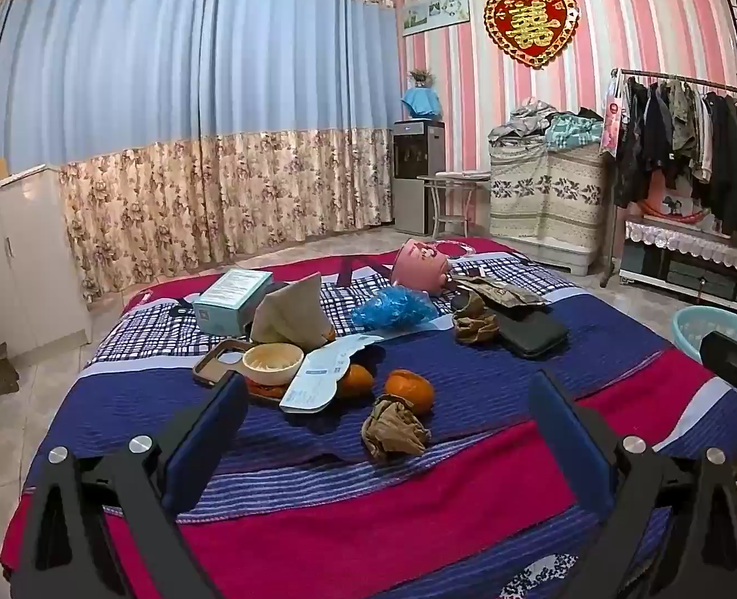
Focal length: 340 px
The actual distance between the black wallet at pixel (533, 335) and the crumpled brown paper ball at pixel (395, 426) is close to 21.4 centimeters.
From the camera, the blue plastic bag at pixel (395, 306) is more distant than the crumpled brown paper ball at pixel (395, 426) by 16.4 centimeters.
Checking the spot at (202, 48) against the white wrapper at pixel (323, 374), the farther from the camera turns out to be the spot at (202, 48).
The depth of the teal box at pixel (232, 299) is 40.4 centimeters.
The additional distance from the camera to the spot at (271, 140), beyond the bowl at pixel (272, 362), is 200.8 centimeters.
The distance from the camera to the bed at pixel (497, 396) is 28.9 centimeters.
Between the pink cup at pixel (421, 266) and the black wallet at pixel (533, 335), the one that lies farther from the camera is the pink cup.
In camera coordinates, the phone case at pixel (216, 365) has a depth of 35.2 centimeters.
